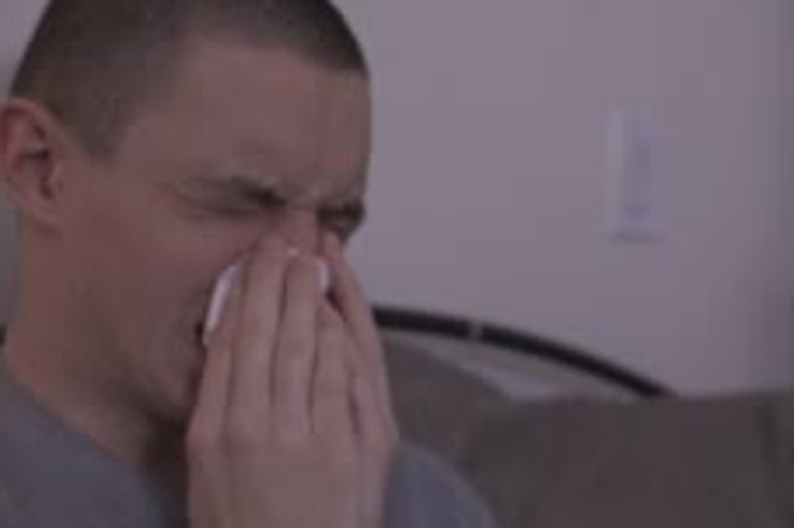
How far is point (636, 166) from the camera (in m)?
1.81
